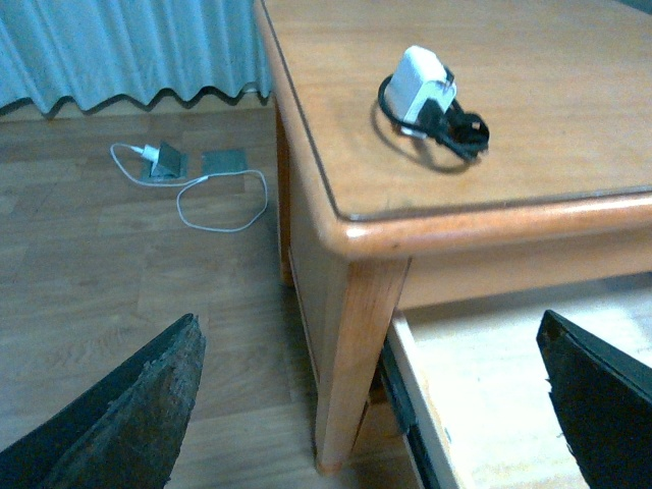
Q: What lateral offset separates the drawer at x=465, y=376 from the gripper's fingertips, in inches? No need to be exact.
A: right by 5 inches
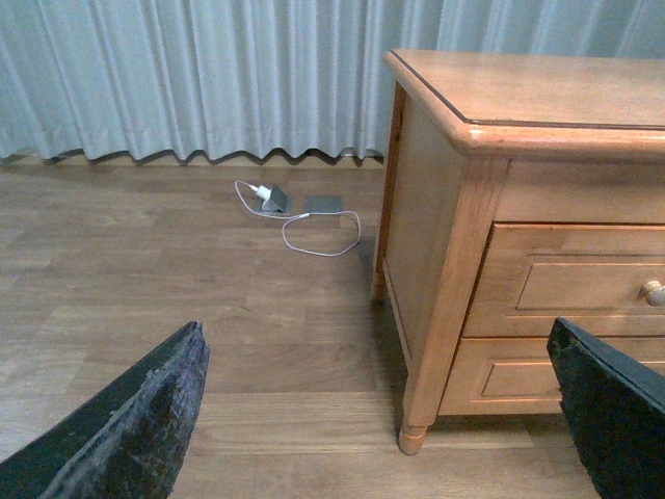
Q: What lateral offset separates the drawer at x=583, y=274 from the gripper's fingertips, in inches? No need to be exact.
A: right by 10 inches
